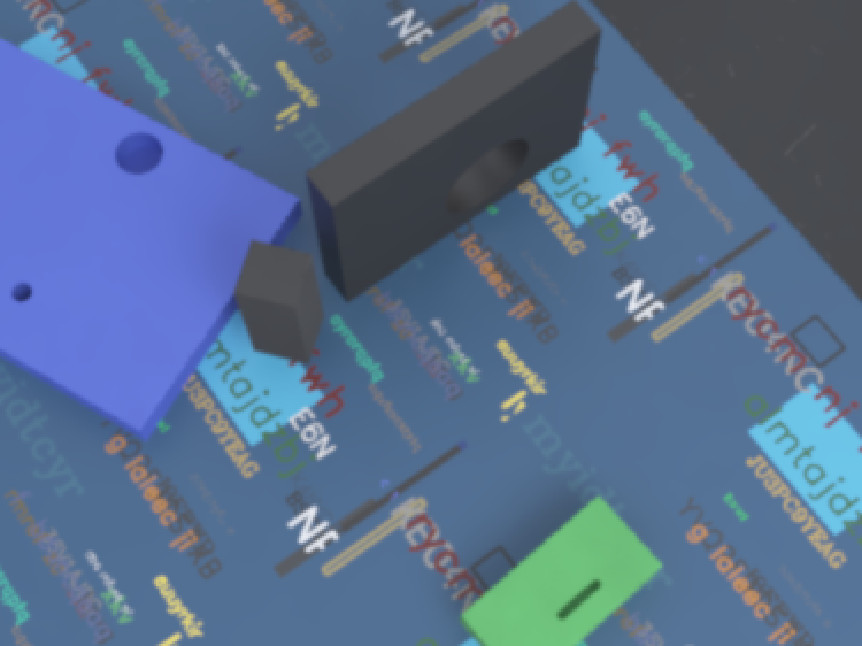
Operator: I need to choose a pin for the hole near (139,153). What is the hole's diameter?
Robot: about 2.4 cm
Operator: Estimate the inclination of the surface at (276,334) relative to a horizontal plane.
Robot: about 90°
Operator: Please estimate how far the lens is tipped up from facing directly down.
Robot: about 21°
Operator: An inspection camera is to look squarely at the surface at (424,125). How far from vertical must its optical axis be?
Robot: about 0°
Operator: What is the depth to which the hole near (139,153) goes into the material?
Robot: about 1.7 cm
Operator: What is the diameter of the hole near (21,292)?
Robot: about 1.0 cm
